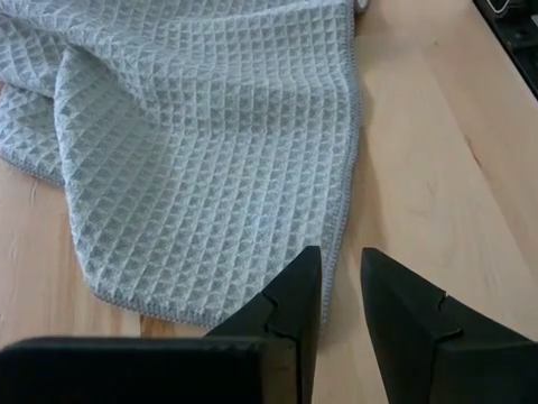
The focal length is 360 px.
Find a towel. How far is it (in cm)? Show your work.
Position in the image: (178, 102)
Edges: (10, 163), (353, 163)
Span in pixels = 353 − 10 = 343 px
Actual span ≈ 18.0 cm
Distance = focal length × actual span ÷ span in pixels = 360 × 18.0 ÷ 343 = 18.9 cm
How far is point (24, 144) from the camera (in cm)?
19.1
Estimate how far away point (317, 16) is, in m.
0.21
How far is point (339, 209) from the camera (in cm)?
17.8
